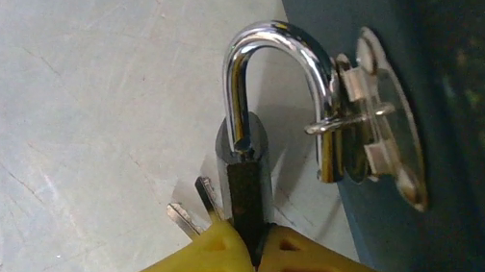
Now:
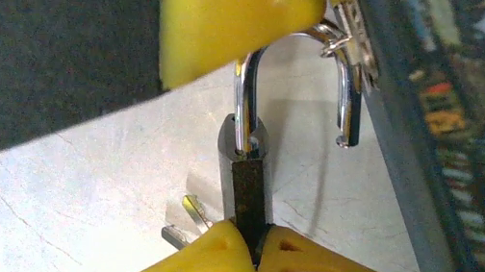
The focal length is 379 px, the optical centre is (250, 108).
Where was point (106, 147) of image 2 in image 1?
[100, 89]
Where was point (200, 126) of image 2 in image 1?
[211, 93]
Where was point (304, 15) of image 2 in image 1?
moved
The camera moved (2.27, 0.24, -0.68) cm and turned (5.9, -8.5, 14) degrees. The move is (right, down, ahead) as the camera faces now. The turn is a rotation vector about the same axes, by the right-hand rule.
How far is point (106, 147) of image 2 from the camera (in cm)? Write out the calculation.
In image 1: (100, 89)
Lens distortion: small
Corrected for the turn = (100, 89) rotated by (-5.9, 8.5, -14) degrees = (165, 156)
Parallax in x = 165 - 106 = 59 px
Pixels from centre = 165 - 250 = -85 px
Depth = (focal length * move right - pixels from centre * move ahead) / parallax = (379 * 2.27 - (-85) * (-0.68)) / 59 = (860.33 - 57.8) / 59 = 802.53 / 59 = 13.6 cm
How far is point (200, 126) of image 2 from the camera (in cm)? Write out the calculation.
In image 1: (211, 93)
Lens distortion: small
Corrected for the turn = (211, 93) rotated by (-5.9, 8.5, -14) degrees = (269, 135)
Parallax in x = 269 - 200 = 69 px
Pixels from centre = 269 - 250 = 19 px
Depth = (focal length * move right - pixels from centre * move ahead) / parallax = (379 * 2.27 - 19 * (-0.68)) / 69 = (860.33 - (-12.92)) / 69 = 873.25 / 69 = 12.7 cm
